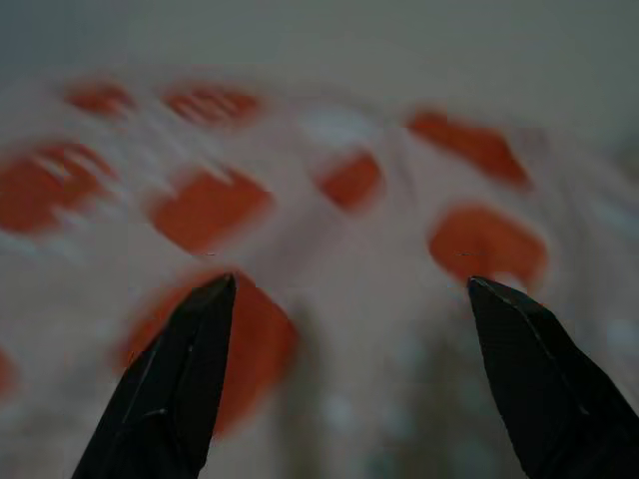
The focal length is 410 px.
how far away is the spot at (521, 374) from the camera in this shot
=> Approx. 3.3 in.
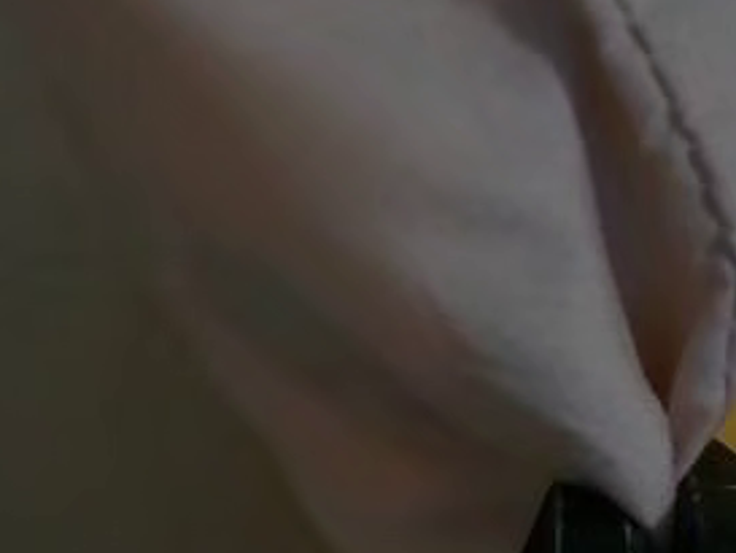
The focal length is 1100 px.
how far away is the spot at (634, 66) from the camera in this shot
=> Approx. 3.6 in.
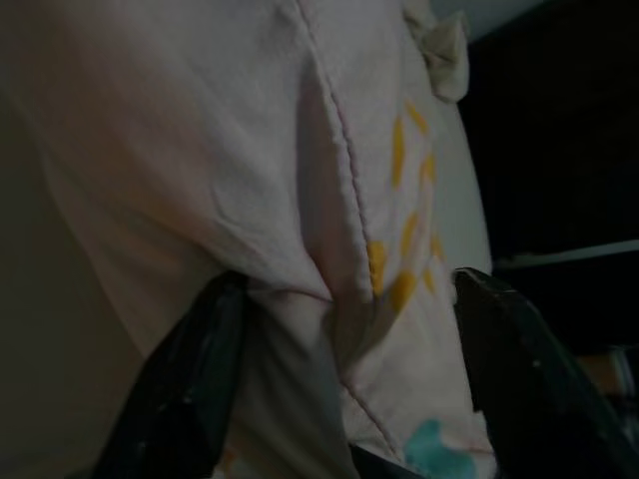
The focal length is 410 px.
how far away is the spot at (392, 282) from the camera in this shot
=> Approx. 4.2 in.
